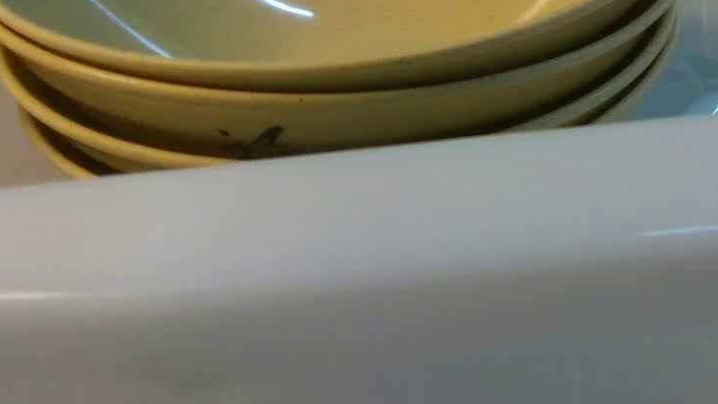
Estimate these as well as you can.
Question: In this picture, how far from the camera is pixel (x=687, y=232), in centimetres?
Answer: I'd say 11.0 cm.

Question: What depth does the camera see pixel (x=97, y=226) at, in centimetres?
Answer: Approximately 13.0 cm.

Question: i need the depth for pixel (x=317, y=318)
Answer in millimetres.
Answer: Approximately 122 mm.

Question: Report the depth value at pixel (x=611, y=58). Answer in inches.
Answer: 8.7 in or so.

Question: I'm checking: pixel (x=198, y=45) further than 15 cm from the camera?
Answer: Yes

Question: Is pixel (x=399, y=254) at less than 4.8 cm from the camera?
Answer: No

